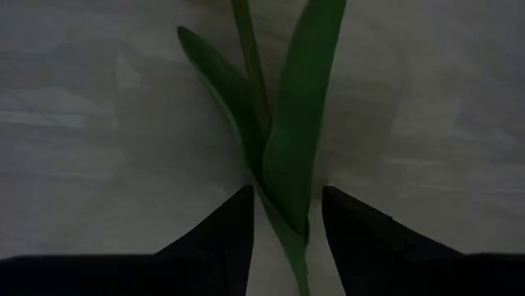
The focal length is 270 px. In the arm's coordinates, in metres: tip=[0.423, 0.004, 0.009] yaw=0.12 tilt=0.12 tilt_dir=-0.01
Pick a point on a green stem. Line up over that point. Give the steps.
Green stem: at (288, 164)
Where the gripper would land: (287, 194)
Error right in the image ≈ 0.000 m
Error up in the image ≈ 0.013 m
Image right, in the arm's axes = (cos(yaw), sin(yaw)) = (cos(0.12), sin(0.12)) = (0.993, 0.120)
Image up, in the arm's axes = (-sin(yaw), cos(yaw)) = (-0.120, 0.993)
Move = error right * image right + error up * image up = 0.000 * (0.993, 0.120) + 0.013 * (-0.120, 0.993) = (-0.002, 0.013) m
New position = tip + move = (0.423, 0.004) + (-0.002, 0.013) = (0.421, 0.017) m
Length of the move = sqrt((-0.002)^2 + 0.013^2) = 0.013 m
Lined up already (within 0.02 m)? 0.013 < 0.02, so yes
